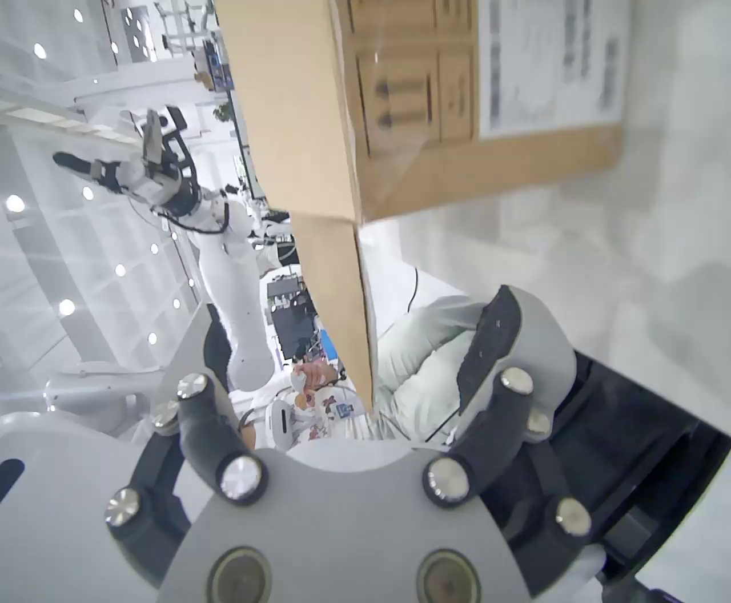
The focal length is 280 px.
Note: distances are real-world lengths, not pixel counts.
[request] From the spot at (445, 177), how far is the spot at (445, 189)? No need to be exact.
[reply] The Euclidean distance from the spot at (445, 177) to the spot at (445, 189) measures 5 millimeters.
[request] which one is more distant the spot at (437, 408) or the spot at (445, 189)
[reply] Between the spot at (437, 408) and the spot at (445, 189), the greater distance from the camera belongs to the spot at (437, 408).
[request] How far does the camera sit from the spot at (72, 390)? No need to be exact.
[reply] Along the camera's viewing axis, the spot at (72, 390) is 390 millimeters out.
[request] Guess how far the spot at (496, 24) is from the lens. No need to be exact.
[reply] The distance from the camera to the spot at (496, 24) comes out to 90 millimeters.
